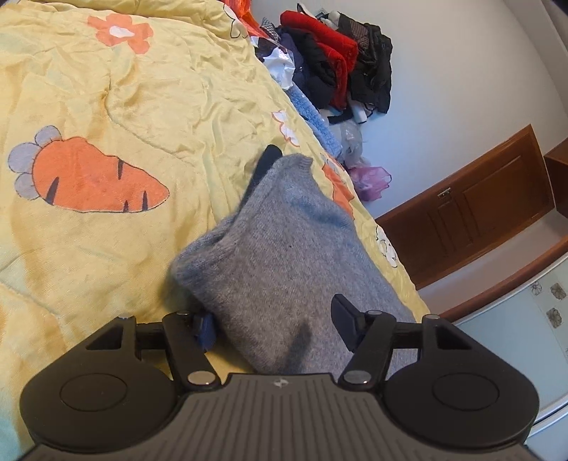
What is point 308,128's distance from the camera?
0.510 metres

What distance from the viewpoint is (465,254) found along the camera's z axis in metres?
2.119

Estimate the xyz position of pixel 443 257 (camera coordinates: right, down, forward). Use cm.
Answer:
(157.5, 20.4, 220.1)

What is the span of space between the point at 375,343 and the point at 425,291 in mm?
2751

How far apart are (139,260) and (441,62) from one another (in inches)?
94.59

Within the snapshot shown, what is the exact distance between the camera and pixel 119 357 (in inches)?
2.36

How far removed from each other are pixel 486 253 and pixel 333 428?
2840 millimetres

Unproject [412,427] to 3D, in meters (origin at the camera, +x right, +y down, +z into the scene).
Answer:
(0.027, 0.039, 0.039)

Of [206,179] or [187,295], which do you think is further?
[206,179]

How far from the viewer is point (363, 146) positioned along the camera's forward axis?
2.023m

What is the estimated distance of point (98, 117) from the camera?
0.128m

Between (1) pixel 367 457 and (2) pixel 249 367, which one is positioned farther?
(2) pixel 249 367

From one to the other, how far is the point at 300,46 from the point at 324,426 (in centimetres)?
155.2

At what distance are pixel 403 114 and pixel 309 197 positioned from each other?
2.064 m

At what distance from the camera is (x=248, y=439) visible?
4.0 cm

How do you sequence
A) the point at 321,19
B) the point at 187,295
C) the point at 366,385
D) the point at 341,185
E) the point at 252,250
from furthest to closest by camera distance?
the point at 321,19, the point at 341,185, the point at 252,250, the point at 187,295, the point at 366,385

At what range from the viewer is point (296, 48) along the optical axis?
1173 mm

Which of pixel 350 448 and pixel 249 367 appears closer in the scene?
pixel 350 448

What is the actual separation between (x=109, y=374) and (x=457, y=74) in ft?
8.108

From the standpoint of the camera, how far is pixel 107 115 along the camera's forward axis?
0.134m

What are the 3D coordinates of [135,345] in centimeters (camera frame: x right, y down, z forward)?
(-4.7, 3.5, 7.2)

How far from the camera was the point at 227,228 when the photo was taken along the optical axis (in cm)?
15.9

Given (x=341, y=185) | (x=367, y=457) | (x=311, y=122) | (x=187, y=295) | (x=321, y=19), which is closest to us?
(x=367, y=457)
